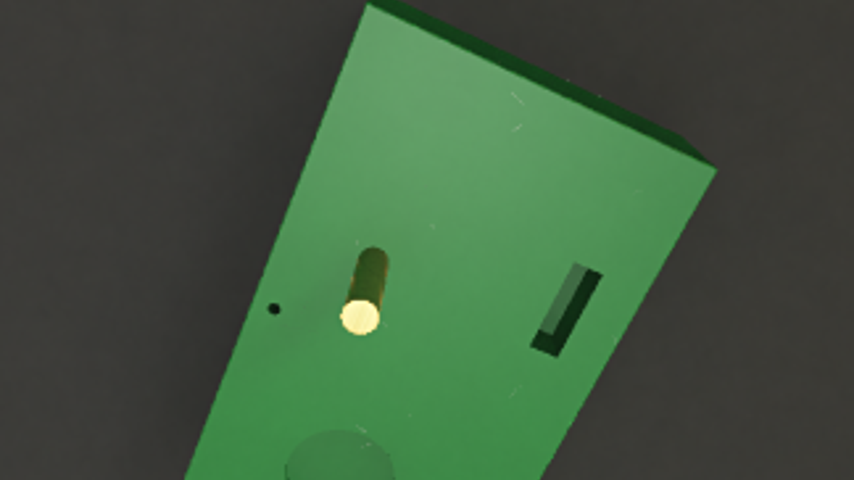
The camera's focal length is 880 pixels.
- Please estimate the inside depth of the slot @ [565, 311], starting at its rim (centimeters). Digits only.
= 1.8
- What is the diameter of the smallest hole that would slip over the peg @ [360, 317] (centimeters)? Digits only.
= 1.0
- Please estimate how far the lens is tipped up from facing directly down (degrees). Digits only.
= 19
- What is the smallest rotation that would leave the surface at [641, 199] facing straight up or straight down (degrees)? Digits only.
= 0
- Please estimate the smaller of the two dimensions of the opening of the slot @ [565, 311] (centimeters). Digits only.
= 1.0
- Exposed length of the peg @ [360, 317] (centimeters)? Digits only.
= 4.3
